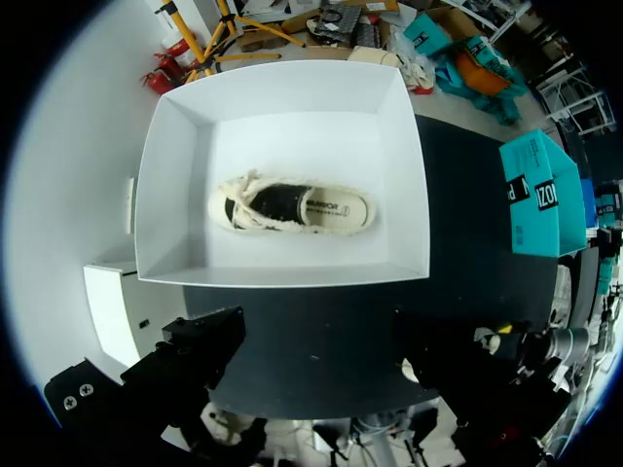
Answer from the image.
<question>what is distance of point <297, 288> to the camera
Answer in centimeters. Leave out the unit.</question>
<answer>34.3</answer>
<question>What distance separates point <442, 212> from the camera (centimeters)? Leave out the unit.</question>
<answer>34.8</answer>
<question>how much deeper in the frame is point <469, 102> than point <171, 190>
Answer in centimeters. Leave out the unit.</question>
<answer>85.8</answer>
<question>Which object, point <275, 187> or point <325, 154>, has more distance to the camera?</question>
<answer>point <325, 154></answer>
<question>Give me the range from the camera to point <262, 269>. Answer in centimeters. Leave out the unit.</question>
<answer>32.8</answer>
<question>Distance between point <275, 187> and point <442, 212> please
Answer in centimeters. Leave out the unit.</question>
<answer>31.1</answer>
